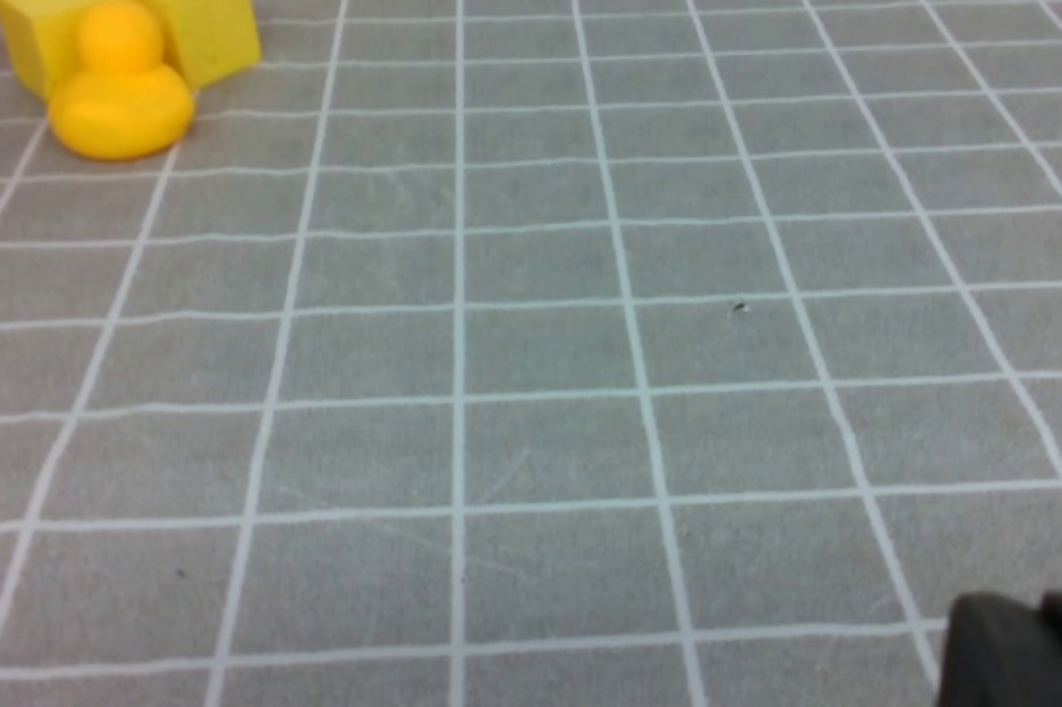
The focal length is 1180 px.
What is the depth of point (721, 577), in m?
0.276
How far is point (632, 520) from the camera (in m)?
0.289
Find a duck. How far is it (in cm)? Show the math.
Pixel: (123, 108)
Opposite edges: (80, 20), (142, 155)
Size in pixels = √((142 - 80)² + (155 - 20)²) = 149 px
Actual size ≈ 4.9 cm
Depth = focal length × actual size / size in pixels = 1180 × 4.9 / 149 = 38.8 cm
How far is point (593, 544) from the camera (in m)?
0.283
